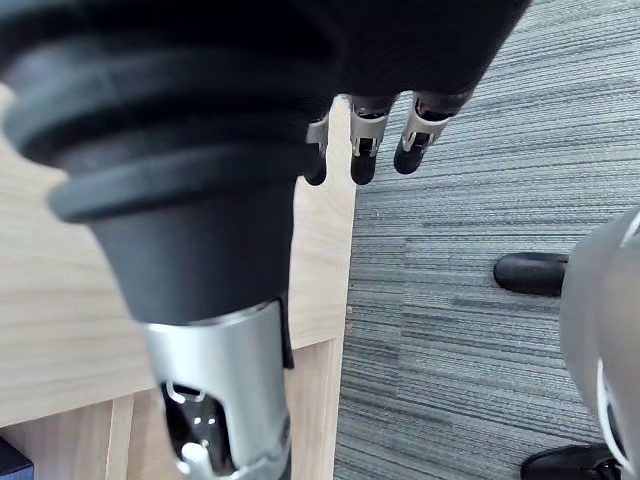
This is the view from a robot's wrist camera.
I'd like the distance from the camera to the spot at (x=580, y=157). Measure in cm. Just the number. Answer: 48
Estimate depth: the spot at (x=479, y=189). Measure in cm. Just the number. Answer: 56
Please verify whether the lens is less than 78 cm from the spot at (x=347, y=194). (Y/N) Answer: Y.
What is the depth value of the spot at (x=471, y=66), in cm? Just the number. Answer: 7
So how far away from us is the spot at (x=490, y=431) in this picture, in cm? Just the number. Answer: 50
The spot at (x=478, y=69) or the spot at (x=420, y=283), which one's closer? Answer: spot at (x=478, y=69)
